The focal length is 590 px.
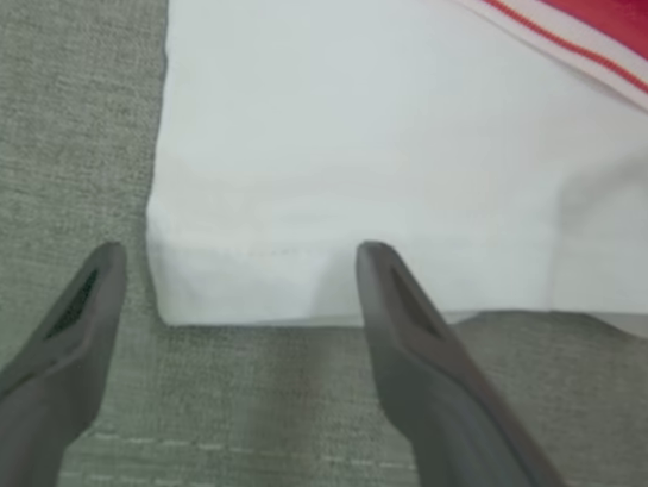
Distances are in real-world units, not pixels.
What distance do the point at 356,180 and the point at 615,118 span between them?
0.07 m

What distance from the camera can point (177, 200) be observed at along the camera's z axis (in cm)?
11.1

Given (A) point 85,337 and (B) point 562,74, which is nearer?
(A) point 85,337

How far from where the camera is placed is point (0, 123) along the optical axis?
101 mm

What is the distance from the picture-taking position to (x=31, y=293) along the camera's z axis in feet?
0.32

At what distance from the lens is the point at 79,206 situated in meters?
0.10

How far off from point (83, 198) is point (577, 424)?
11.6 cm

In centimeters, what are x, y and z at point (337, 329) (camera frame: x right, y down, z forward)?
(0.2, 1.7, 12.1)

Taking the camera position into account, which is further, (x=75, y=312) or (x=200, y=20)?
(x=200, y=20)

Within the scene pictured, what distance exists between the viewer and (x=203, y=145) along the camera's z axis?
115 millimetres

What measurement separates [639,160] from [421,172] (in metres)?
0.05

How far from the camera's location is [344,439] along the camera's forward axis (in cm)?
11.7

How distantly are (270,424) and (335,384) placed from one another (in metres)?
0.01

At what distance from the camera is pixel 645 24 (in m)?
0.16

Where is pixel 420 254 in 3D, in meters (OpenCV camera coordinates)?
(0.020, 0.002, 0.127)

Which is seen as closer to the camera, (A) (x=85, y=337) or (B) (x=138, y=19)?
(A) (x=85, y=337)

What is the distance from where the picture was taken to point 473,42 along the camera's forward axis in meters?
0.14

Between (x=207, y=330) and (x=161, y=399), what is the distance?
0.050ft

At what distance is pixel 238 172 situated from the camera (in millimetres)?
116

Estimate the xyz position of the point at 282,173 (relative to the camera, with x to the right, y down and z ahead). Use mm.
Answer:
(-9, -14, 120)

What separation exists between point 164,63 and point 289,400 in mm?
73
